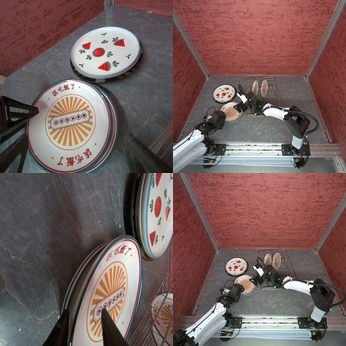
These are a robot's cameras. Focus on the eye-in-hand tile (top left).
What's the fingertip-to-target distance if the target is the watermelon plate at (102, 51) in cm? Approximately 28.6 cm
